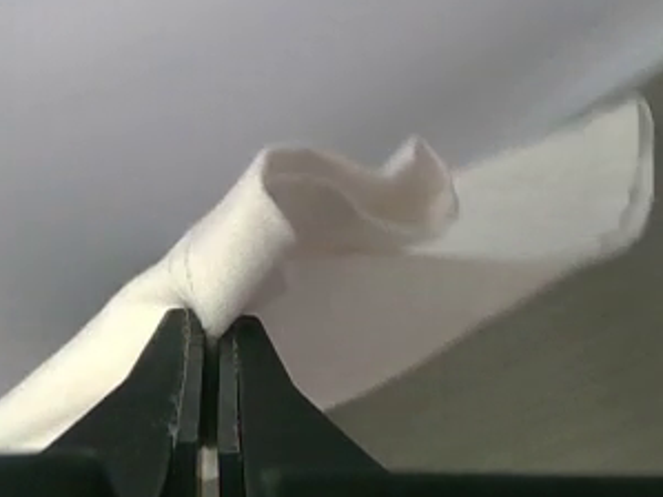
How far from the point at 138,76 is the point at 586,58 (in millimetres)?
273

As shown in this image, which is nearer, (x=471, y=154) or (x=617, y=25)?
(x=617, y=25)

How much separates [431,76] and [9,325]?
0.417m

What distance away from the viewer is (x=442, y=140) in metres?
0.595

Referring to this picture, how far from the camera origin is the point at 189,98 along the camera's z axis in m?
0.504

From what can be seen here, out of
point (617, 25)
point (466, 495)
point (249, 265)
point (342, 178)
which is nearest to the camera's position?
point (466, 495)

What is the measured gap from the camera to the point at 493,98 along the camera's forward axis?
1.853 ft

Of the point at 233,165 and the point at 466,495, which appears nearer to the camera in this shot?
the point at 466,495

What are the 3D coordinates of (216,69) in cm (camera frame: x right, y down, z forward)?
(-6.6, -10.2, 48.7)

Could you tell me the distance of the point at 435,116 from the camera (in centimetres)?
57.0

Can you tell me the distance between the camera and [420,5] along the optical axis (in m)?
0.476

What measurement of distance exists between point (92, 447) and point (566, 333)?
0.533 metres

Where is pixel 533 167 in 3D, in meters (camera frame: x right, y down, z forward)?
(0.137, -0.056, 0.613)

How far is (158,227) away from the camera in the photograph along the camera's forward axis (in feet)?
2.047

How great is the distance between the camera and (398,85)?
53.3cm

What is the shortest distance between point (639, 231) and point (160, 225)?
0.319 m

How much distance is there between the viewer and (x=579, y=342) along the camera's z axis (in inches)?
22.75

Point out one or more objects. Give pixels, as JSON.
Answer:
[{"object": "white hem", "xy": [340, 231]}]
